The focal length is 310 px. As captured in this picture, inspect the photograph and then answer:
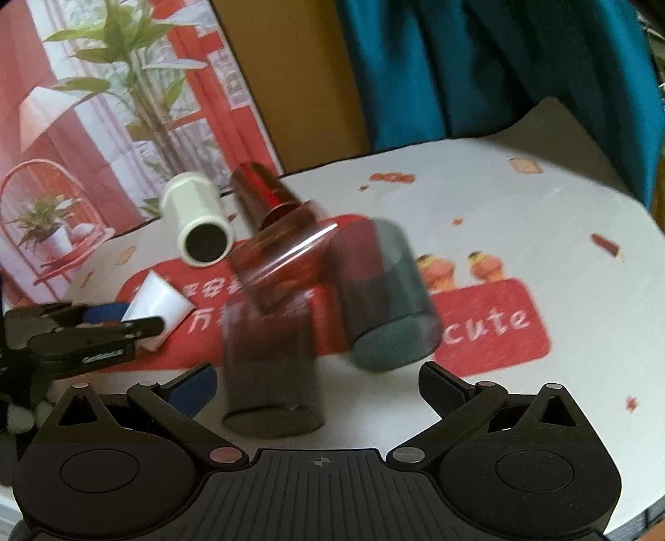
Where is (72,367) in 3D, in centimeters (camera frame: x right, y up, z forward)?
(-16.8, -5.2, 15.4)

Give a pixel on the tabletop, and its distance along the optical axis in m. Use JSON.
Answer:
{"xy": [520, 217], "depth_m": 0.268}

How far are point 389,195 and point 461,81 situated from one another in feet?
0.69

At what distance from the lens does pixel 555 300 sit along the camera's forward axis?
200mm

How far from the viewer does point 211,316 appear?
30.3cm

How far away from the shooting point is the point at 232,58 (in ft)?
1.60

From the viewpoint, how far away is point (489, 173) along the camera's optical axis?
0.33 metres

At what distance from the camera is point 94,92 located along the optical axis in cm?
44.2

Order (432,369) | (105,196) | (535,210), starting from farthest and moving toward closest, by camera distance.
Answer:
(105,196)
(535,210)
(432,369)

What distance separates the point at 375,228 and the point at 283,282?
86mm

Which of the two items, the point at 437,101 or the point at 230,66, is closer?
the point at 437,101

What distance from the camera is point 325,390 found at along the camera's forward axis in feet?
0.71

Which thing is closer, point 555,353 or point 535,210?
point 555,353

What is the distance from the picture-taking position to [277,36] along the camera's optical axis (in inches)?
15.46

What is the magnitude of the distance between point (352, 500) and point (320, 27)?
0.52m

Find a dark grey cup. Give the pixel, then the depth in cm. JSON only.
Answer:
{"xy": [270, 375], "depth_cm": 17.4}

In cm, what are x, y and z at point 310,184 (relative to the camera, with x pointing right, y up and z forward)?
(-1.7, 15.0, 42.2)

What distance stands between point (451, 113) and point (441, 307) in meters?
0.33

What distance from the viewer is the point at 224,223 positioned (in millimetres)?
333
